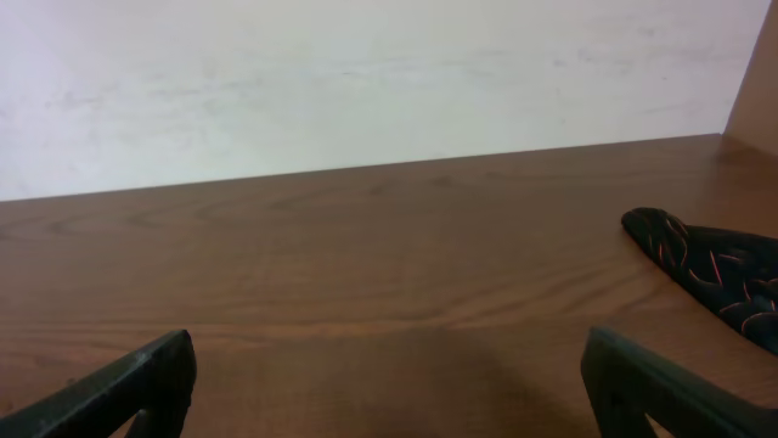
[request] is the black fabric @ x=720, y=262 left of the jaws
[A] Yes [B] No
[reply] B
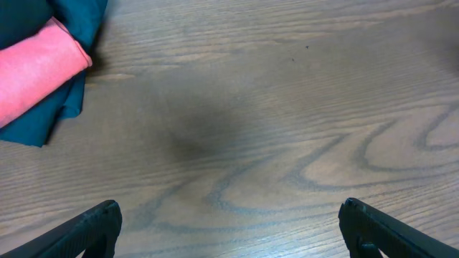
[request] is the dark garment @ x=79, y=13 left of the jaws
[A] Yes [B] No
[reply] A
